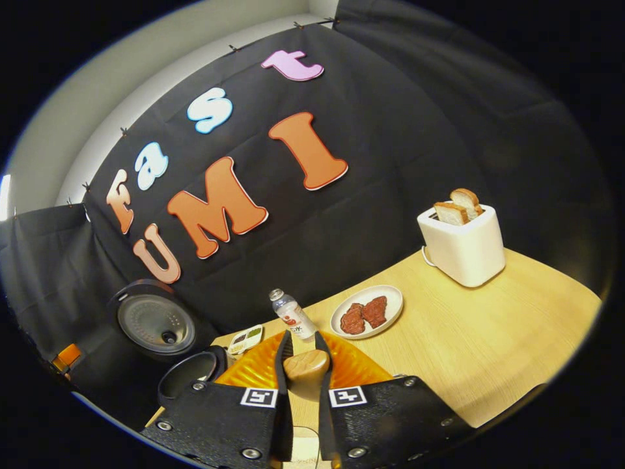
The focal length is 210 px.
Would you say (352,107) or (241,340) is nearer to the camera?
(352,107)

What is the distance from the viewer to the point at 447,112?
20.85 inches

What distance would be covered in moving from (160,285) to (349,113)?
0.791 meters

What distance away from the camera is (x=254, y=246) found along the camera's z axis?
2.396ft

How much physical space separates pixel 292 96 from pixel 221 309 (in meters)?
1.041

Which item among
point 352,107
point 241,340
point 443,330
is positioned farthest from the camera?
point 241,340

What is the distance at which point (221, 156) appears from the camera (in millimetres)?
651

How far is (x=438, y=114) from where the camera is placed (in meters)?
0.558

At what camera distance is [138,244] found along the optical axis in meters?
0.771

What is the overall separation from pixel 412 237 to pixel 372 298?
0.300 m

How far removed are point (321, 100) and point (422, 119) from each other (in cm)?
37.5

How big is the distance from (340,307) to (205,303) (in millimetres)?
646

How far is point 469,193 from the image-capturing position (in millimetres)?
316

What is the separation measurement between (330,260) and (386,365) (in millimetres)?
462

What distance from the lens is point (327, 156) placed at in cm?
64.0

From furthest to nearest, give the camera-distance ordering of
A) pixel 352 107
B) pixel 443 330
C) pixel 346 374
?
pixel 352 107 > pixel 443 330 > pixel 346 374

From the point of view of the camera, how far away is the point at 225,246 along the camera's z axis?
2.418 feet

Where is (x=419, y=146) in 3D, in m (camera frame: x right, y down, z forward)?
(0.382, -0.350, 0.605)

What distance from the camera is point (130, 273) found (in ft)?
2.679

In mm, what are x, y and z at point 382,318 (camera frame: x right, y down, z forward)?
(171, 226, 444)

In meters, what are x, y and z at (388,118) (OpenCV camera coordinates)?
(0.271, -0.460, 0.587)

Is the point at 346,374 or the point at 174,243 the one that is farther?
the point at 174,243

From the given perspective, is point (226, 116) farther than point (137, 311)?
Yes
